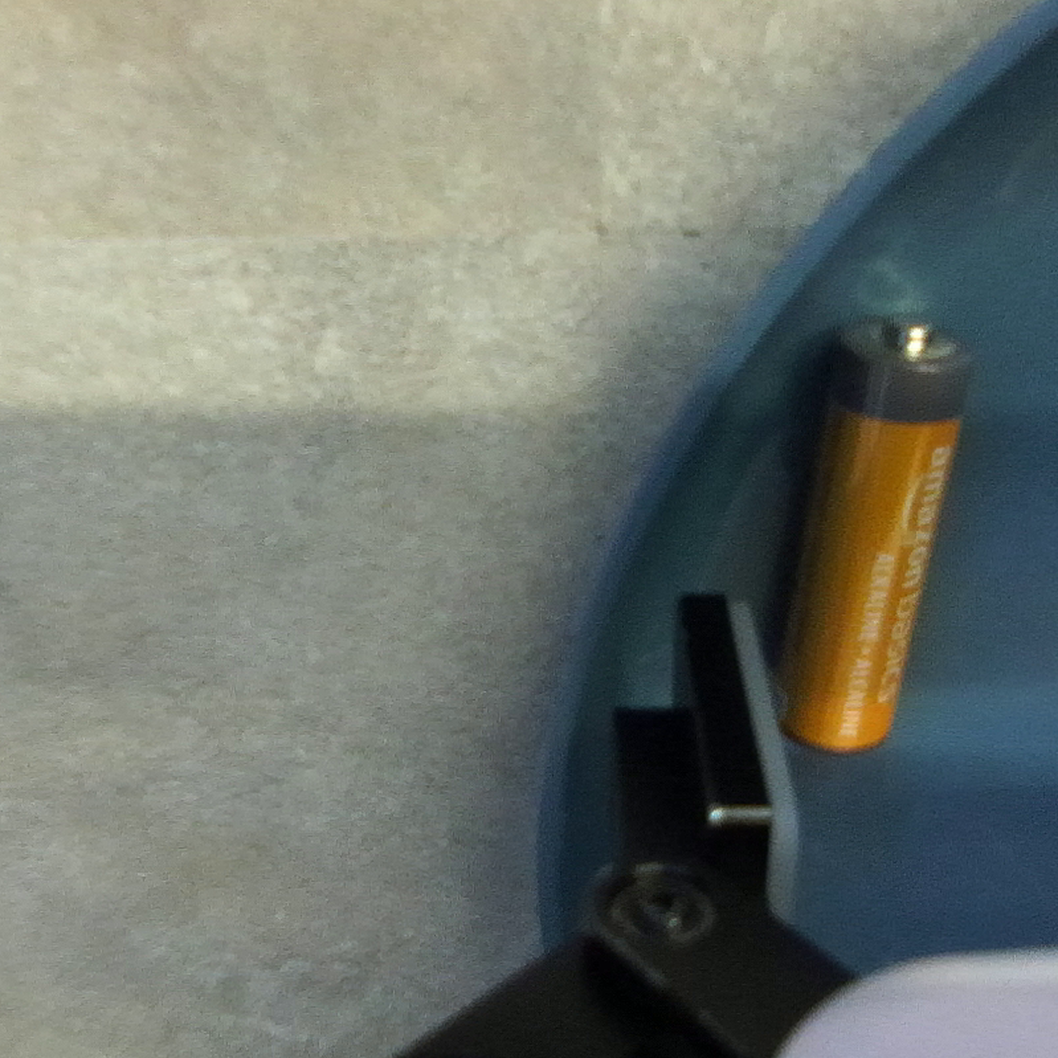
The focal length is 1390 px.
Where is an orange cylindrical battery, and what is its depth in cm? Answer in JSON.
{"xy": [897, 366], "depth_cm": 14.0}
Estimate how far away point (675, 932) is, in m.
0.103
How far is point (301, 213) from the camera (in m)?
0.143
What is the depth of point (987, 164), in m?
0.138
